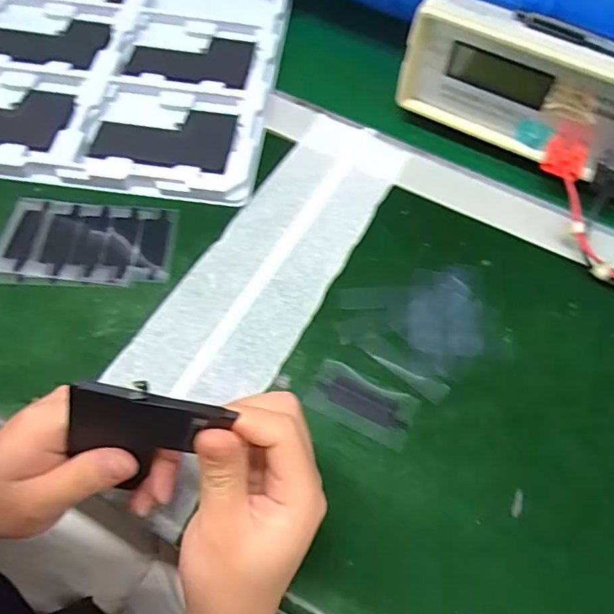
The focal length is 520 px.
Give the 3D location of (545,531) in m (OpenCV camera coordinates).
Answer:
(0.136, 0.127, 0.298)

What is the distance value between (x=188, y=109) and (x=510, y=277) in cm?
29.6

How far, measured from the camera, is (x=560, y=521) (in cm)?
30.0

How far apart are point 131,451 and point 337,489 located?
121mm

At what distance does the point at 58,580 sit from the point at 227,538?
0.300m

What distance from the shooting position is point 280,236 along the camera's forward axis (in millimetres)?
389

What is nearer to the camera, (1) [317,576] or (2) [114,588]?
(1) [317,576]

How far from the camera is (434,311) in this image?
1.201ft

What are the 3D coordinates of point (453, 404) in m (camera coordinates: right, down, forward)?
(0.093, 0.062, 0.331)

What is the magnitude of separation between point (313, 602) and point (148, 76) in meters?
0.416

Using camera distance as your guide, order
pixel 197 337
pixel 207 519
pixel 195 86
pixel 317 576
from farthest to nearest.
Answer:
1. pixel 195 86
2. pixel 197 337
3. pixel 317 576
4. pixel 207 519

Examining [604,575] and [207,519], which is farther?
[604,575]

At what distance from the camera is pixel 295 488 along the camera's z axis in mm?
230

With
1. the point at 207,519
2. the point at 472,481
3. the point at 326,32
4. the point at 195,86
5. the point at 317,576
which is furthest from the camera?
the point at 326,32

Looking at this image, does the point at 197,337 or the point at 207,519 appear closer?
the point at 207,519

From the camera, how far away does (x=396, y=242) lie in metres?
0.395

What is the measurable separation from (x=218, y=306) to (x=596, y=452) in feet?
0.842

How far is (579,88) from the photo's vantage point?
0.373 meters

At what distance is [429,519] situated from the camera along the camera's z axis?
0.975 feet

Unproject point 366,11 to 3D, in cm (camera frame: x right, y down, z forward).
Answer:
(6.6, -32.4, 56.4)

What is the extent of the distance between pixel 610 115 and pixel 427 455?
0.925ft

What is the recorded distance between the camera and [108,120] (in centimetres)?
42.9

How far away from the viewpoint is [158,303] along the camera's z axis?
0.356 meters
